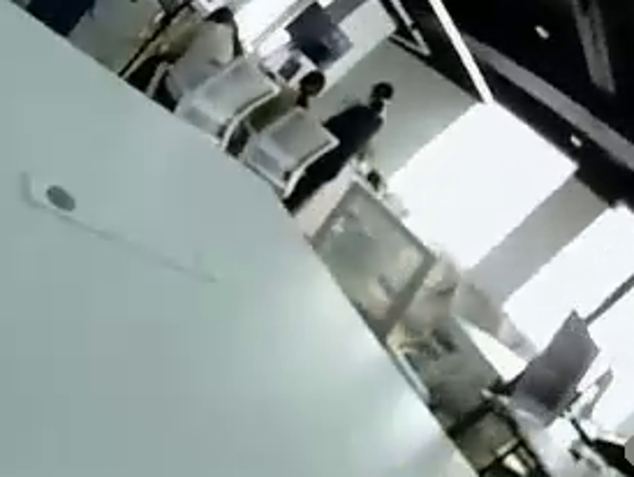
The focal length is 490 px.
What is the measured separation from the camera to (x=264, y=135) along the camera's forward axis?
3.00 meters

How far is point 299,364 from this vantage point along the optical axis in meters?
0.62

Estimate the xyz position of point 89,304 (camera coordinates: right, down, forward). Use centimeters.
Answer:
(-20.4, 5.0, 39.7)

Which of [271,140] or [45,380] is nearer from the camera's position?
[45,380]

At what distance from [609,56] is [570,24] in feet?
1.36

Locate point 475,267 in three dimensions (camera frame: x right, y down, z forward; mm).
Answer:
(1613, 291, 4814)

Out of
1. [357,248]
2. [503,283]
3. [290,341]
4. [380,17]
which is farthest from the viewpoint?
[380,17]

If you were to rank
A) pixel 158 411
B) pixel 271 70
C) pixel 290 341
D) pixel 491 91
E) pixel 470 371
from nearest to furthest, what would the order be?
pixel 158 411
pixel 290 341
pixel 470 371
pixel 271 70
pixel 491 91

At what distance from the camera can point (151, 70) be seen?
264.8cm

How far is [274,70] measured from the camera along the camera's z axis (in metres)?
3.60

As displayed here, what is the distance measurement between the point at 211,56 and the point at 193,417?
2.54 m

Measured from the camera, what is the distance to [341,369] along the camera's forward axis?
720mm

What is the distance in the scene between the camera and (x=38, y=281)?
363mm

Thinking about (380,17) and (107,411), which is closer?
(107,411)

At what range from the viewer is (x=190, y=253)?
634mm

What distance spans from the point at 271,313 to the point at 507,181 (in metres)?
4.85

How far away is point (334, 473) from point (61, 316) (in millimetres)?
313

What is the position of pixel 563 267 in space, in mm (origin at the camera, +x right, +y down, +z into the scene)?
(2402, 260, 4370)

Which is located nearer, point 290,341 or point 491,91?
point 290,341

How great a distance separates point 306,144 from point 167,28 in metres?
1.25

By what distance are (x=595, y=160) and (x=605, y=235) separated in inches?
33.11

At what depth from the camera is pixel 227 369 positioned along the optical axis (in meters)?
0.49

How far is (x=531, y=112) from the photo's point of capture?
4.98 m
